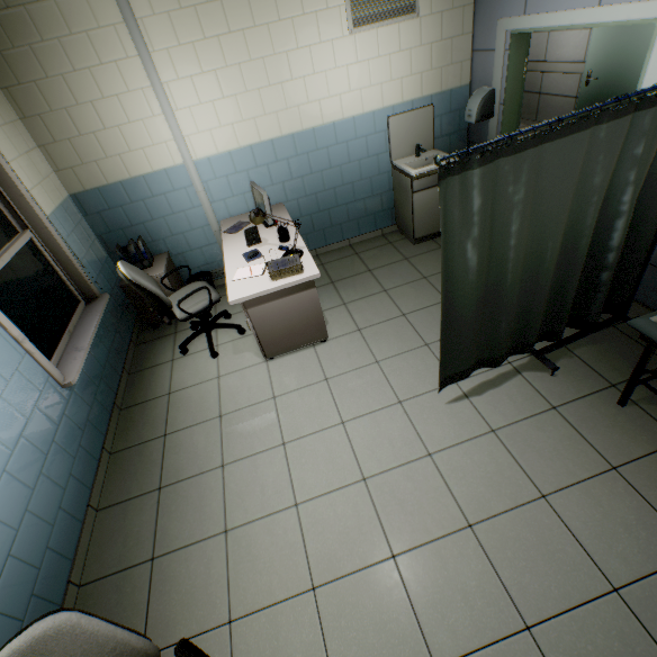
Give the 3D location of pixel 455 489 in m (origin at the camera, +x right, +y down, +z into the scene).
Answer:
(0.83, 1.06, 2.40)

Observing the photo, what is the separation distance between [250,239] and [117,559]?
292cm

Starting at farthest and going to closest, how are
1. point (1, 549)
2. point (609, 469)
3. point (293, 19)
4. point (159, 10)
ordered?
point (293, 19)
point (159, 10)
point (609, 469)
point (1, 549)

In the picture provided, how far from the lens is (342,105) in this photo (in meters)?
4.06

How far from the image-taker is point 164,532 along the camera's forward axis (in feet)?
8.35

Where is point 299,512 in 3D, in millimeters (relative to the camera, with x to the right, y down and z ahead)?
(-197, 1244, 2477)

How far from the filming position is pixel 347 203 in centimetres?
478

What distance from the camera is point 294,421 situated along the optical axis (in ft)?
9.99

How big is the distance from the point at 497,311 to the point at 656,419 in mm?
1306

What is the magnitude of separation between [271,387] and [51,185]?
3028 mm

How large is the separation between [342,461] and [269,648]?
1.11m

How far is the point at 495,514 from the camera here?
7.38 ft

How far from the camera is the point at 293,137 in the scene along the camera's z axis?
4.12 m

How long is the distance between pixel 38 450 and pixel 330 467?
6.48 ft

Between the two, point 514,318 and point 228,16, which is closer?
point 514,318

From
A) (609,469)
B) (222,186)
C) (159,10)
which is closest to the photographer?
(609,469)

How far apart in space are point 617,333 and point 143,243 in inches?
191

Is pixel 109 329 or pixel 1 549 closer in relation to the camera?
pixel 1 549

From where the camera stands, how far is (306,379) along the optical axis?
11.1 feet

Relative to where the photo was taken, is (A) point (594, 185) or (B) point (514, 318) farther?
(B) point (514, 318)

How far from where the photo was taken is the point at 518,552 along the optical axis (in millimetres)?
2086

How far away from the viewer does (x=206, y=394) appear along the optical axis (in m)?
3.47

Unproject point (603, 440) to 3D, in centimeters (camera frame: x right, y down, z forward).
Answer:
(185, 75, 246)
